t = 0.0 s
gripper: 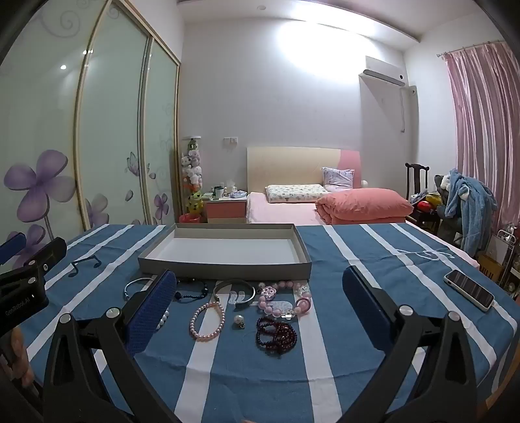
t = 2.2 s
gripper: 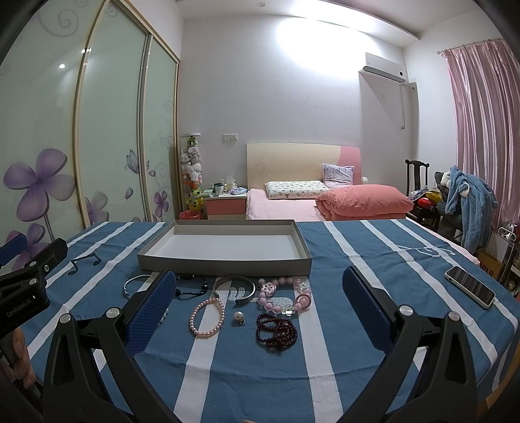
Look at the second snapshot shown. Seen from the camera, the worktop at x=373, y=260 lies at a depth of 0.366m.
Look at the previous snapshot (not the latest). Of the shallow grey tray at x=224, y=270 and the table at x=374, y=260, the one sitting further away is the table.
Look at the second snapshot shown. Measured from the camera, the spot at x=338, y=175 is 2.285m away.
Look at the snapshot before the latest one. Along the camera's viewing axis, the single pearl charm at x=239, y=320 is 0.237m out.
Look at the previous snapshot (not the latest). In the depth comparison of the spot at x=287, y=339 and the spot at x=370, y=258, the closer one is the spot at x=287, y=339.
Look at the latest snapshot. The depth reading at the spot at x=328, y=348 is 0.187m.
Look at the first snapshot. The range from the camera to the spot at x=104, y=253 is 0.395m.
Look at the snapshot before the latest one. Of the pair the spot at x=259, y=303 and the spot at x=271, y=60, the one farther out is the spot at x=271, y=60.
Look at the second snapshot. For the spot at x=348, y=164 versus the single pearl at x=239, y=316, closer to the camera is the single pearl at x=239, y=316.
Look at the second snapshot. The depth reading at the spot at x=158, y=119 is 1.731m.
